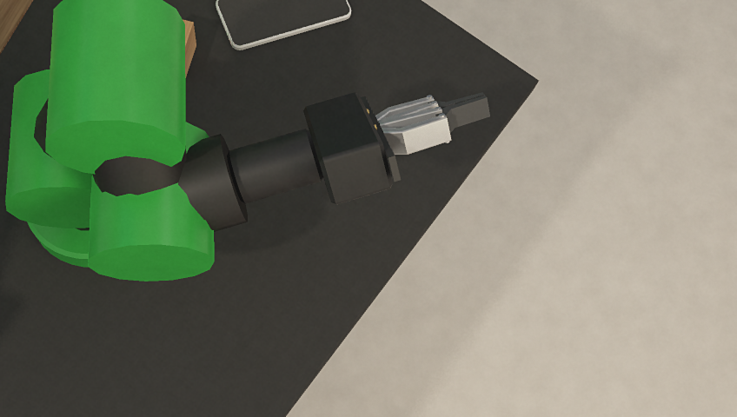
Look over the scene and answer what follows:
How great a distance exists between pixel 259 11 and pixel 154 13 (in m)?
0.349

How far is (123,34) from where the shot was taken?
2.000 ft

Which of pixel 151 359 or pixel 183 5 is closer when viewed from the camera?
pixel 151 359

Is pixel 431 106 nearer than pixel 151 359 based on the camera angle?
Yes

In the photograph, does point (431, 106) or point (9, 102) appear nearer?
point (431, 106)

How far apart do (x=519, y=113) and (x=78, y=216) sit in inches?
56.90

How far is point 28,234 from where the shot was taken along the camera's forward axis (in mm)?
855

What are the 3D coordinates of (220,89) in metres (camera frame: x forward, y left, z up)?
(0.937, 0.161, 0.130)

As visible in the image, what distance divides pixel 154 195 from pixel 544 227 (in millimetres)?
1397

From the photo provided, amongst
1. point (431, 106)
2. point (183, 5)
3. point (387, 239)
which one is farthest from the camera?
point (183, 5)

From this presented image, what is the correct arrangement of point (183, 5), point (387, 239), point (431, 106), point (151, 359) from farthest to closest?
point (183, 5) > point (387, 239) > point (151, 359) > point (431, 106)

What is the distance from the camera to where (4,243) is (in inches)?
33.40

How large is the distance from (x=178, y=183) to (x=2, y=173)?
11.79 inches

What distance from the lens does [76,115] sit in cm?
58.8

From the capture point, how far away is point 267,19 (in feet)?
3.167

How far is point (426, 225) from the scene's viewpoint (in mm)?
908

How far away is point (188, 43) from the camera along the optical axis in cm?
90.7

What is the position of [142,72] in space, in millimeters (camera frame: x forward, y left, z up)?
(607, 159, 96)

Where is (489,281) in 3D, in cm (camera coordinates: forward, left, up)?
(187.8, -26.4, -16.0)

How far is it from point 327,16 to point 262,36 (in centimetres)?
7.8

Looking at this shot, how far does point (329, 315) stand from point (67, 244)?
262 mm

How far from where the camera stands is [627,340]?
1.867m

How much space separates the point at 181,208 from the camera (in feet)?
2.193
